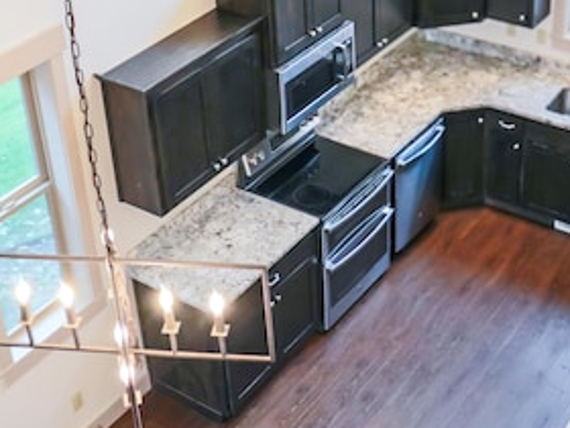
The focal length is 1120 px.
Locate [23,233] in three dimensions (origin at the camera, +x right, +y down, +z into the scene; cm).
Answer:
(-154, 11, 660)

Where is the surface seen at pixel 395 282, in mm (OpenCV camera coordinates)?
(864, 531, 8659)

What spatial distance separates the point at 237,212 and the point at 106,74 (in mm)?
1555

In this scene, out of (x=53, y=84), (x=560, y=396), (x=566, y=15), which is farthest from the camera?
(x=566, y=15)

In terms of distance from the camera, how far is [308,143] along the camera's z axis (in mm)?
8462

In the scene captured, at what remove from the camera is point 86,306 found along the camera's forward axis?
6.98 metres

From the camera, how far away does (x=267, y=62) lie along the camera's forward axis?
7408mm

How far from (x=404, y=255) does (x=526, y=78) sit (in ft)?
5.96

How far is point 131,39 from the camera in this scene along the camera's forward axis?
22.2 feet

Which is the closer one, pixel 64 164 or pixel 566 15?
pixel 64 164

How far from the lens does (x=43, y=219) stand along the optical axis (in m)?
6.71

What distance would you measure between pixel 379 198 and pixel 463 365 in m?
1.40

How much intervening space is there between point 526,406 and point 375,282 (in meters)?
1.67

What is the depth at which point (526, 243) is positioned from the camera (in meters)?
9.00

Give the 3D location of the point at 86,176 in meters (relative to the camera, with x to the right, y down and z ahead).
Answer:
(-1.19, -0.22, 6.72)

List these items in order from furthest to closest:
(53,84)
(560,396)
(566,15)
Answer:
(566,15) → (560,396) → (53,84)

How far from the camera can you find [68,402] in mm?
7145

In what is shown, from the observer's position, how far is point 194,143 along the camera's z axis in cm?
699

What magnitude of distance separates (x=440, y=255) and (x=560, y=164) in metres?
1.19

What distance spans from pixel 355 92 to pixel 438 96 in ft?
2.23

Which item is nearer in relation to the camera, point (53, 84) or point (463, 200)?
point (53, 84)

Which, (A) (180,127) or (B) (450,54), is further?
(B) (450,54)

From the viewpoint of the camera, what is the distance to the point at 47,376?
22.6 feet
